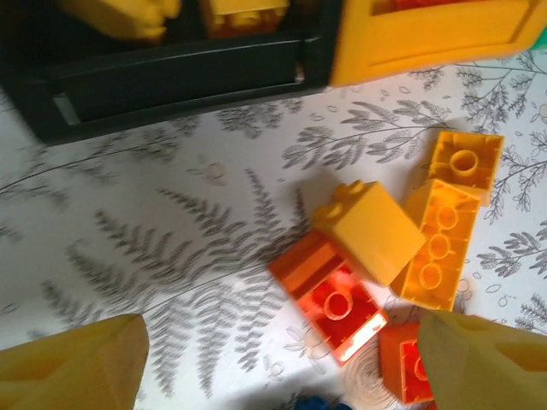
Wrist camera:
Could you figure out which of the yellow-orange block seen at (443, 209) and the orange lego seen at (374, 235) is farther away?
Checking the yellow-orange block seen at (443, 209) against the orange lego seen at (374, 235), the farther from the camera turns out to be the yellow-orange block.
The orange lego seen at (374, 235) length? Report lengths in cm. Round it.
Judging from the image, the orange lego seen at (374, 235) is about 5 centimetres long.
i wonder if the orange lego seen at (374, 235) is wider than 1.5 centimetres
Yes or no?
Yes.
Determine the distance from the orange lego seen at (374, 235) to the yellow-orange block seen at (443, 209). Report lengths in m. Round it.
The straight-line distance between the orange lego seen at (374, 235) and the yellow-orange block seen at (443, 209) is 0.05 metres.
